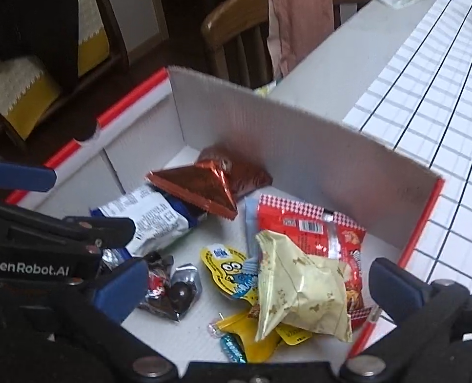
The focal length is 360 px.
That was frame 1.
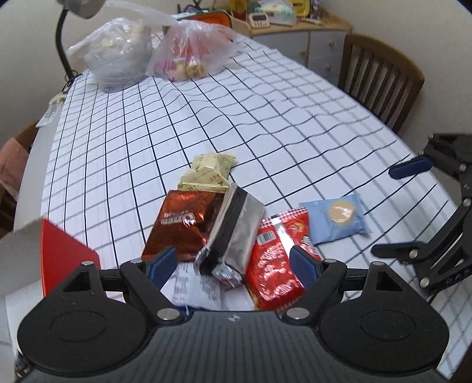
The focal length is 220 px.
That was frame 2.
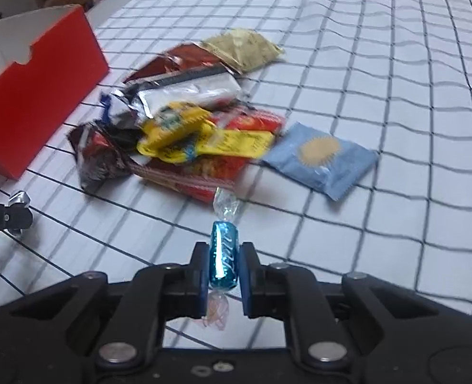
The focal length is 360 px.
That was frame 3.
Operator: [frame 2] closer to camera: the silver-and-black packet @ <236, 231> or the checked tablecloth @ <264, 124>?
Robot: the silver-and-black packet
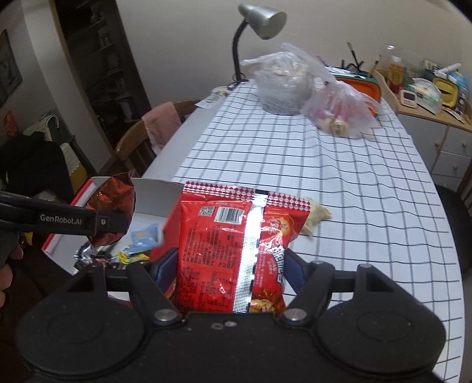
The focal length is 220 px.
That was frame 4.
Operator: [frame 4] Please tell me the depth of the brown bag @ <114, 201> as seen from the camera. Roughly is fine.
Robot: about 18 cm
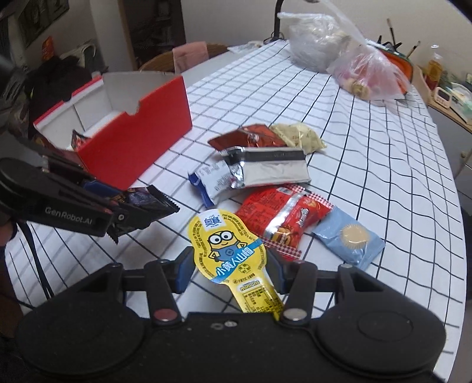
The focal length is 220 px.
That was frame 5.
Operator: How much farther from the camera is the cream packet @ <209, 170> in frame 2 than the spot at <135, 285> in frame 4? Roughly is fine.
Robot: 19 cm
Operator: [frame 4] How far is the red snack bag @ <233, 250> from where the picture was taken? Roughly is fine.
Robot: about 12 cm
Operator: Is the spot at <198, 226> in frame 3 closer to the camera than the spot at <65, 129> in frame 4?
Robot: yes
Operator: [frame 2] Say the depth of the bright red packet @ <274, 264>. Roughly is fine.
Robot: about 21 cm
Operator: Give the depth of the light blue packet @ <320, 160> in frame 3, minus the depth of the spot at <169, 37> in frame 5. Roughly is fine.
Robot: -215 cm
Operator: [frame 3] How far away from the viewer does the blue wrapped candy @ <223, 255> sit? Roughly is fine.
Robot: about 13 cm
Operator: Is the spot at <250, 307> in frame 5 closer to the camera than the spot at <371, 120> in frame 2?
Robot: yes
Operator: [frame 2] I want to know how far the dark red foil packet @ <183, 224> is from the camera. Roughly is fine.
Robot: about 22 cm
